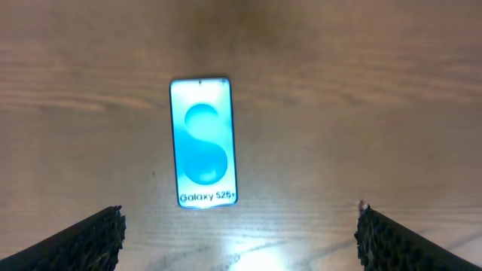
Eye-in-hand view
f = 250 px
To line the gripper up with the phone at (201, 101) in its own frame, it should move 5.0 centimeters to the left and 2.2 centimeters down.
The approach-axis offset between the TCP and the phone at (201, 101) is 21.6 centimeters.
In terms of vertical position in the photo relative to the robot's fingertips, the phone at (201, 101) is further up.
